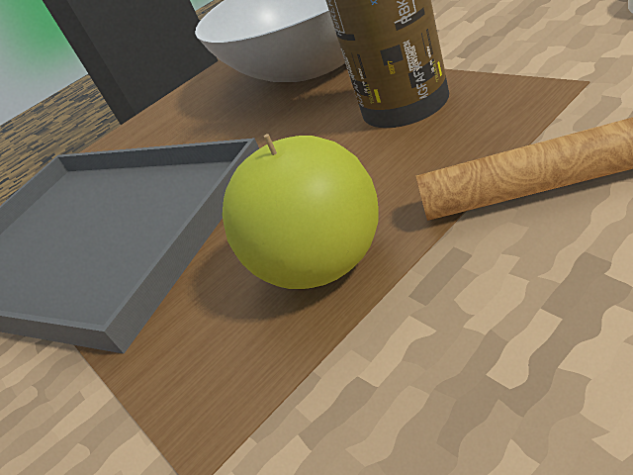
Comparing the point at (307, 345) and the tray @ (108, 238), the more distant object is the tray @ (108, 238).
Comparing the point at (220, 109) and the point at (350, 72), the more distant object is the point at (220, 109).
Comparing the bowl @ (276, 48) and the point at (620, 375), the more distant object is the bowl @ (276, 48).
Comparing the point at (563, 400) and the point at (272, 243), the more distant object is the point at (272, 243).
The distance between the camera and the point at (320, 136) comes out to 414 millimetres.
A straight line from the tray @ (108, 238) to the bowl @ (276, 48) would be 197 millimetres long.
